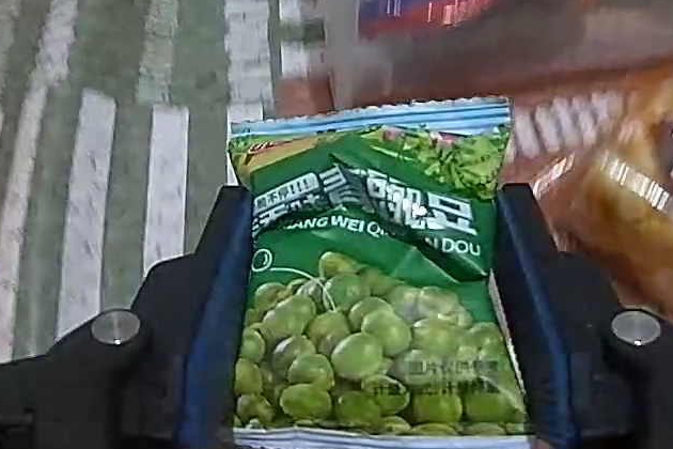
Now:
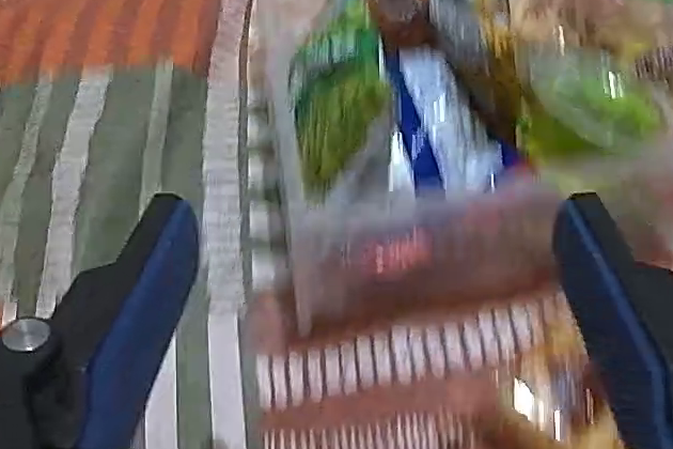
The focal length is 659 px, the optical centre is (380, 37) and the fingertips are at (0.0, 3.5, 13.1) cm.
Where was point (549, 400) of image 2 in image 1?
[654, 170]
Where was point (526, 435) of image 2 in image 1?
[628, 214]
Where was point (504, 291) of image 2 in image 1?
[582, 76]
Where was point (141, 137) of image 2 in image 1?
out of view
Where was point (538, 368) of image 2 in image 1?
[637, 132]
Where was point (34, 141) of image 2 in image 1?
out of view
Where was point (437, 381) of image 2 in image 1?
[506, 160]
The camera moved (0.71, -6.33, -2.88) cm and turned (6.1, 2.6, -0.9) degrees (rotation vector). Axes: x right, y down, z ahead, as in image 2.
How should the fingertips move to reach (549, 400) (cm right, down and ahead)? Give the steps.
In image 1: (654, 170)
Lens distortion: too large to triangulate
Depth by eye ~ 17.5 cm
Right of the camera ~ 5.2 cm
Down from the camera ~ 11.2 cm
From the fingertips = (right, down, depth) - fingertips = (5.2, 11.2, 17.5) - (0.0, 3.5, 13.1) = (5.2, 7.7, 4.4) cm
Is that point where the fingertips would close? no
